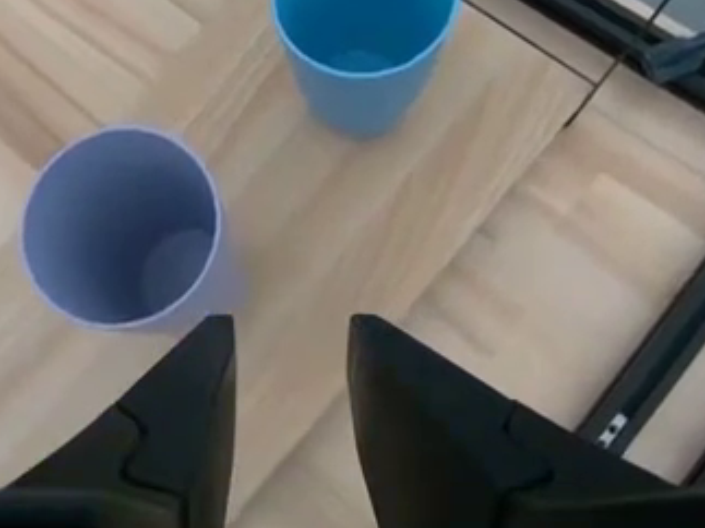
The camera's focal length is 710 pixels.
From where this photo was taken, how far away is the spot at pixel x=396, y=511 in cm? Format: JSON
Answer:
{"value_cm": 9.0}
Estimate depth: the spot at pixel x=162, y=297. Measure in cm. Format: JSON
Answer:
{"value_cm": 37.3}
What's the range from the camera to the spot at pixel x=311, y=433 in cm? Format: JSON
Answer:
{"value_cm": 39.8}
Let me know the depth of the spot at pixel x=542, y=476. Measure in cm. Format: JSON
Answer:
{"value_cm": 6.5}
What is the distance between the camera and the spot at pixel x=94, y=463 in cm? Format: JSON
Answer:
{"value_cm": 6.0}
